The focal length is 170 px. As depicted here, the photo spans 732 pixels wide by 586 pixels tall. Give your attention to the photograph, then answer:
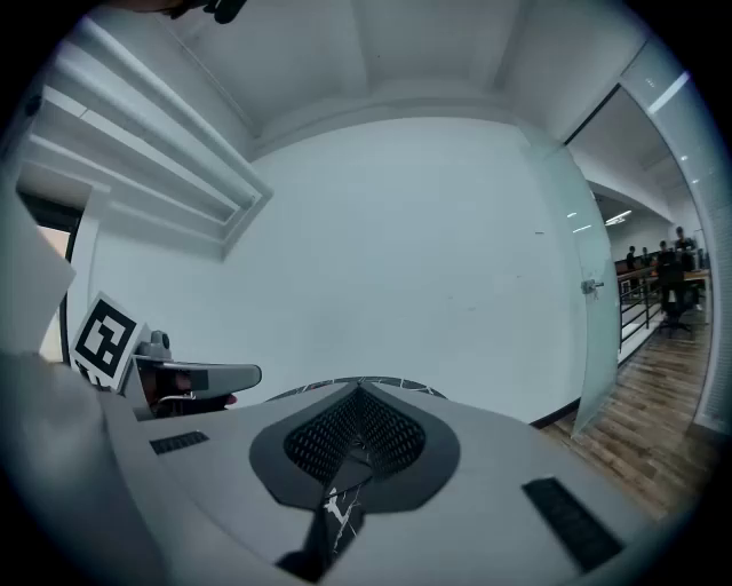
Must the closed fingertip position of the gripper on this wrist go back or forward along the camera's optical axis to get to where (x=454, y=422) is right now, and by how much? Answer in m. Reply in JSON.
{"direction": "back", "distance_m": 0.050}

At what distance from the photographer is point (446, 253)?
903 mm

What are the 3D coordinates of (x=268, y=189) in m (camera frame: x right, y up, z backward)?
(-0.661, 0.721, -0.986)

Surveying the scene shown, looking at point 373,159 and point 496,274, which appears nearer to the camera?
point 496,274

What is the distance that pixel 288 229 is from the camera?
1016 mm

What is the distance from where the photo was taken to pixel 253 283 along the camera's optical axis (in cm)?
101.3

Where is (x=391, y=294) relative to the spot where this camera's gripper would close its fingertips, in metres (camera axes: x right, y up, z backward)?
(0.152, 0.052, -0.816)

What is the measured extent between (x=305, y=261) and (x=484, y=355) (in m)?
1.167

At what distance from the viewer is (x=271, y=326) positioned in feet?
3.199

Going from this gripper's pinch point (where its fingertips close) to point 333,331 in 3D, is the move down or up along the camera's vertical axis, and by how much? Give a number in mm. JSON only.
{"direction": "down", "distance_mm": 151}

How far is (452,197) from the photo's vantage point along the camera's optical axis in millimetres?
919

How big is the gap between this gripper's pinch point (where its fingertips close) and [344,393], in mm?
18

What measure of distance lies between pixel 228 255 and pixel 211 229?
0.816ft

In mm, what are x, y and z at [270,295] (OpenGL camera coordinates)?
(-585, -8, -994)

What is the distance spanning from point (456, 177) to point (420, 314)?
917 millimetres

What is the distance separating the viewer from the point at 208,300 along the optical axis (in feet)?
3.293

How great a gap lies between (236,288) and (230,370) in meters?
1.162

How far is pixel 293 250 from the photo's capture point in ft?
3.288

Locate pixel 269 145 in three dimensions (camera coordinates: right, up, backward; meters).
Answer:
(-0.819, 1.277, -1.096)

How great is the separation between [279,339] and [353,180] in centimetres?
110.2

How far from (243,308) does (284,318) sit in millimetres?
328

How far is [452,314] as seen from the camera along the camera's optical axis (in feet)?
2.868

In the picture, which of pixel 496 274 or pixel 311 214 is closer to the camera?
pixel 496 274

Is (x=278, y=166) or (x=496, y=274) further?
(x=278, y=166)

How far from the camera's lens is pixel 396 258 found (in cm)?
93.5
